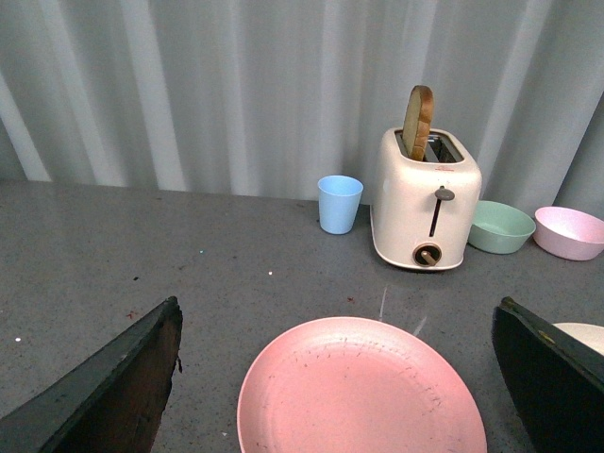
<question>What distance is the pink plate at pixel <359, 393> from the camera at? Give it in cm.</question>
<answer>40</answer>
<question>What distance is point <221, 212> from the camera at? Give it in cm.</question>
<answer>73</answer>
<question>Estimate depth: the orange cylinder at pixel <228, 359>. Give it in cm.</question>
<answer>Orange cylinder not found</answer>
